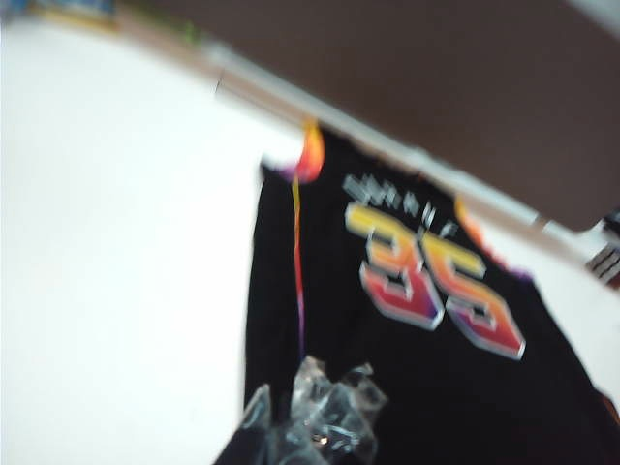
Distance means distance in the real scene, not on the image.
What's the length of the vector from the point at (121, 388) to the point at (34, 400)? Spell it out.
Four centimetres.
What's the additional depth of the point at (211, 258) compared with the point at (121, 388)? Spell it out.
Eleven centimetres.
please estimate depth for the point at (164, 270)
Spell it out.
Thirty-one centimetres.
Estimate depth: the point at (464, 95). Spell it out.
Seventy centimetres.
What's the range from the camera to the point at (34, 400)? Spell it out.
Twenty-one centimetres.
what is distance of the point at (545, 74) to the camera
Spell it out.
Sixty-eight centimetres.
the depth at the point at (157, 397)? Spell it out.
Twenty-four centimetres.
